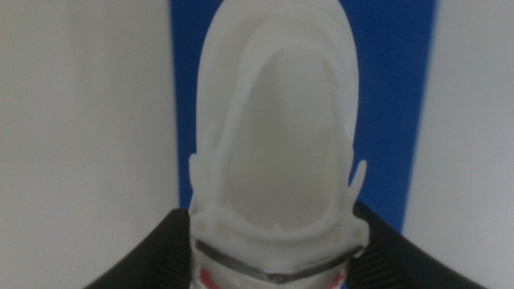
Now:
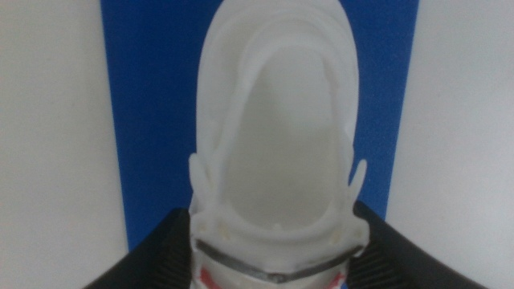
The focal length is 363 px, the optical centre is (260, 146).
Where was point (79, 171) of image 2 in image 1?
[146, 201]
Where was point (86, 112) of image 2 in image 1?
[156, 155]
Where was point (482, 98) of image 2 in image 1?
[490, 163]
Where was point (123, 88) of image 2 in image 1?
[187, 139]
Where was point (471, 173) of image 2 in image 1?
[479, 226]
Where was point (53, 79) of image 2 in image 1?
[133, 129]
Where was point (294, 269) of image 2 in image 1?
moved
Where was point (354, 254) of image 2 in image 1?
on the gripper
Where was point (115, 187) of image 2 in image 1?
hidden
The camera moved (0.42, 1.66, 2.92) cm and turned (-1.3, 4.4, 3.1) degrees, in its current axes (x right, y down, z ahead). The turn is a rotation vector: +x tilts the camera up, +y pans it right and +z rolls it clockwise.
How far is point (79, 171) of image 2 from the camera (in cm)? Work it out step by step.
In image 1: (146, 201)
Lens distortion: small
Corrected for the turn = (146, 201) rotated by (1.3, -4.4, -3.1) degrees = (118, 201)
Parallax in x = 118 − 79 = 39 px
Pixels from centre = 118 − 260 = -142 px
Depth = (focal length × move right − pixels from centre × move ahead) / parallax = (363 × 0.42 − (-142) × 2.92) / 39 = (152.46 − (-414.64)) / 39 = 567.1 / 39 = 14.5 cm
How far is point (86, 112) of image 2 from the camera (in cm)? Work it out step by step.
In image 1: (156, 155)
Lens distortion: small
Corrected for the turn = (156, 155) rotated by (1.3, -4.4, -3.1) degrees = (126, 153)
Parallax in y = 153 − 112 = 41 px
Pixels from centre = 153 − 146 = 7 px
Depth = (focal length × move down − pixels from centre × move ahead) / parallax = (363 × 1.66 − 7 × 2.92) / 41 = (602.58 − 20.44) / 41 = 582.14 / 41 = 14.2 cm
